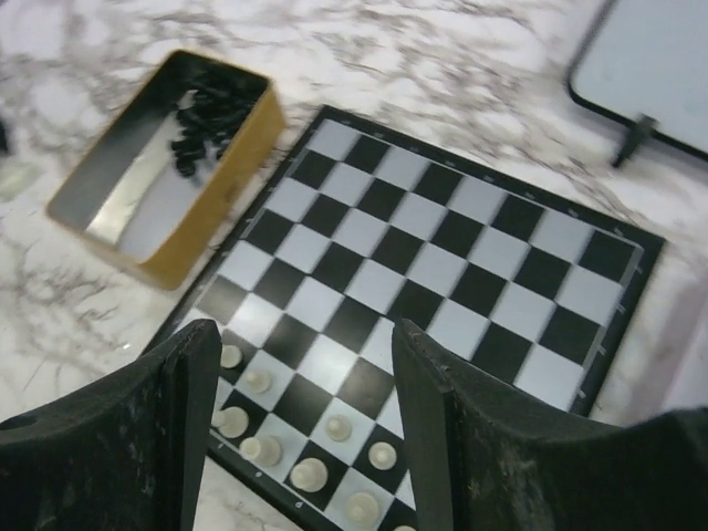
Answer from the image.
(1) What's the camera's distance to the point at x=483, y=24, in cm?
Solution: I'd say 45.2 cm.
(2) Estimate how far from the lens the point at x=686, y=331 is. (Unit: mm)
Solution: It's roughly 326 mm from the lens.
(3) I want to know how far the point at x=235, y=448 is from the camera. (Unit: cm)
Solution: About 31.1 cm from the camera.
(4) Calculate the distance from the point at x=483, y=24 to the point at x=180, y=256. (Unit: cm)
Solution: ~34.5 cm
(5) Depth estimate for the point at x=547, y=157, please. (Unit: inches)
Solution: Around 15.3 in.
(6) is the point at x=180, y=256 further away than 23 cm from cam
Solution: Yes
